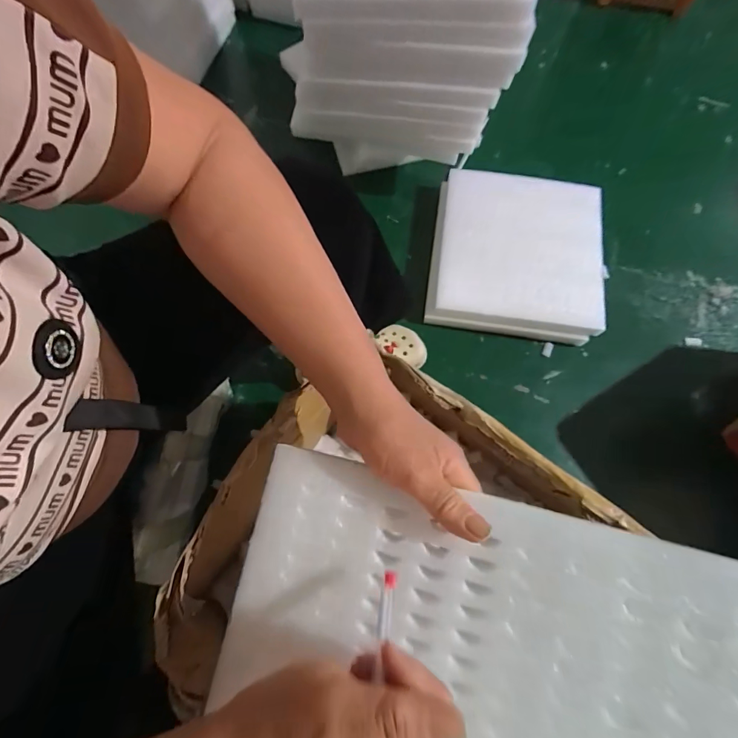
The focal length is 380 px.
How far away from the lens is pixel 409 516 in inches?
10.51

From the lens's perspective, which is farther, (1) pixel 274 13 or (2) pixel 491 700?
(1) pixel 274 13

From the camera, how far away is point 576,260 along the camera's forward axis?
0.794 metres

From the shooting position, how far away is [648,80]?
3.408 feet

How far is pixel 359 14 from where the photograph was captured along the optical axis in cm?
55.6

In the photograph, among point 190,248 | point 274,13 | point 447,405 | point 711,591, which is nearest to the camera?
point 711,591

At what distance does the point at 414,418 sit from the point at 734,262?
3.366 feet

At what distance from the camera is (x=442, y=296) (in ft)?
2.528

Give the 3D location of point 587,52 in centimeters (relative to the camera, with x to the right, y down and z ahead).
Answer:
(57.3, -83.2, 100.9)

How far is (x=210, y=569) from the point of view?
1.141 feet

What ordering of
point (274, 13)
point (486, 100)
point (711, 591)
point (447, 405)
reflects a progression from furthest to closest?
1. point (274, 13)
2. point (486, 100)
3. point (447, 405)
4. point (711, 591)

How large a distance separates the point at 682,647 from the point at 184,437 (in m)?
0.555

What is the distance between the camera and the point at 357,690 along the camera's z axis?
17.7cm

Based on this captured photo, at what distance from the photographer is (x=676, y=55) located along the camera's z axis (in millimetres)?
1043

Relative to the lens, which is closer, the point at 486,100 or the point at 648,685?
the point at 648,685

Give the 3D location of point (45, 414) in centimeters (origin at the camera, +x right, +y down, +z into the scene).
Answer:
(-18.3, 2.5, 21.7)

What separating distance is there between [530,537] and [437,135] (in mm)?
732

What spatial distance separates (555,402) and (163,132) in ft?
2.477

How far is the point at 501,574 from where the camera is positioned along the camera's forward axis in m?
0.243

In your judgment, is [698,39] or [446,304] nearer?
[446,304]

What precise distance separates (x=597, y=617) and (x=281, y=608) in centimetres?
20.1

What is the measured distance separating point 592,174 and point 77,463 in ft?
3.715

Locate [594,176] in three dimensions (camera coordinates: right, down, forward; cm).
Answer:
(54.5, -46.6, 92.8)
